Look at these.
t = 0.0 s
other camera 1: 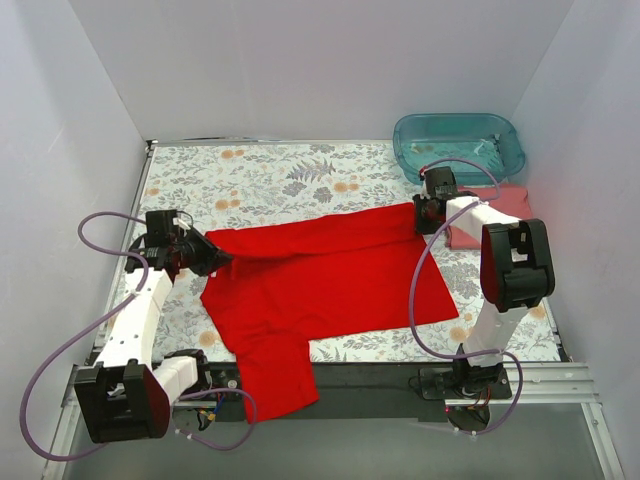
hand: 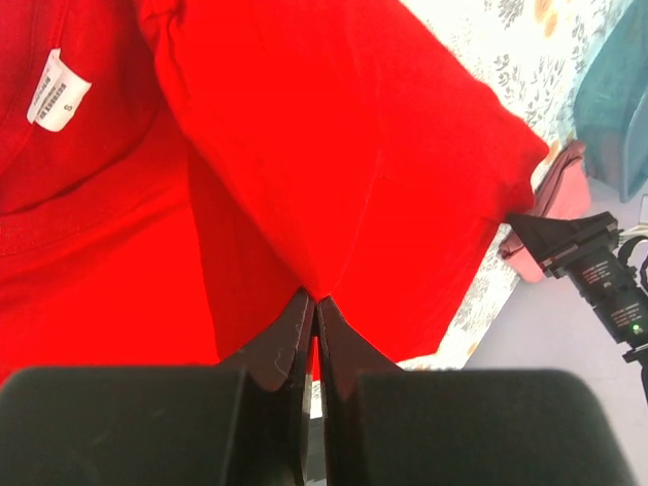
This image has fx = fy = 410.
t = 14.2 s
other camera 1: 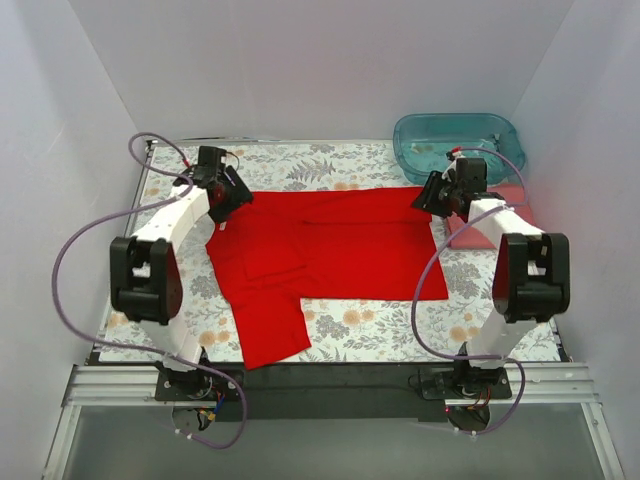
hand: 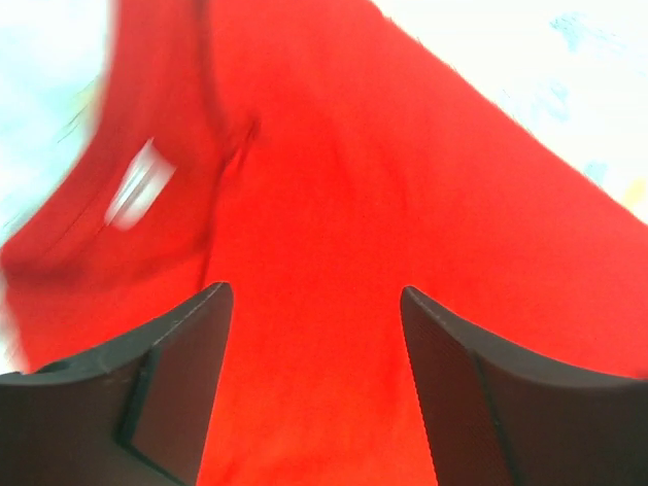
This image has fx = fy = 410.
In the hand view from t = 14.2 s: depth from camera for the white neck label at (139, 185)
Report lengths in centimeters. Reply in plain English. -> 18.1 cm or so.
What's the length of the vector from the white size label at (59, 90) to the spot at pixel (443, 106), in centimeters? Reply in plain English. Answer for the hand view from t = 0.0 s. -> My estimate is 29.8 cm.
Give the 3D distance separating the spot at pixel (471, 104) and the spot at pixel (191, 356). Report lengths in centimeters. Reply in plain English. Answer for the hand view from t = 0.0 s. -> Looks like 33.1 cm.
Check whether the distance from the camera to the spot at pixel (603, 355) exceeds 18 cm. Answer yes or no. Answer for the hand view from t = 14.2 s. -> yes
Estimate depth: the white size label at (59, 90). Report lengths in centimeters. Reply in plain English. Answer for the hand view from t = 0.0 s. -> Approximately 15.5 cm.
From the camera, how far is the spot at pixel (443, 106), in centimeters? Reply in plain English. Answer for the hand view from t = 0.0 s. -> About 35.9 cm.
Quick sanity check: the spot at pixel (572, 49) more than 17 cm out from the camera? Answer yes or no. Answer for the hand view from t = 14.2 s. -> yes
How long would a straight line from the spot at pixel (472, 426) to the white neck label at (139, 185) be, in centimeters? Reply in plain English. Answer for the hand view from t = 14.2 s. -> I get 16.4 cm.
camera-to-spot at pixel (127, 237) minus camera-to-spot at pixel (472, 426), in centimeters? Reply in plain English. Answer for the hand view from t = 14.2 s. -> That's about 12.2 cm.
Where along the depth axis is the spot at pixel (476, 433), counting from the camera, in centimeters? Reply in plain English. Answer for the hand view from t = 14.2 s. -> Maybe 7.8 cm.
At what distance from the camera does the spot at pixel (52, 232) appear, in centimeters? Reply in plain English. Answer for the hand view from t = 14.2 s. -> It's 18.9 cm away.
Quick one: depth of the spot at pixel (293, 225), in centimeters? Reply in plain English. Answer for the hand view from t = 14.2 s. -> It's about 23.1 cm away.
